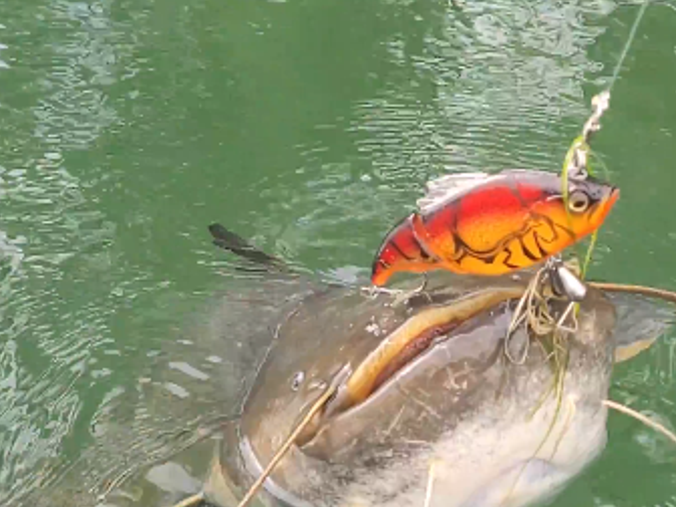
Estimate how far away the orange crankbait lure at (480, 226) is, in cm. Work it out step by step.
Edge pixels: (390, 232), (610, 212)
Actual size ≈ 10.8 cm
Apparent size = √((610 - 390)² + (232 - 212)²) = 221 px
Focal length ≈ 1540 px
Distance from the camera = focal length · actual size / apparent size = 1540 · 10.8 / 221 = 75.3 cm
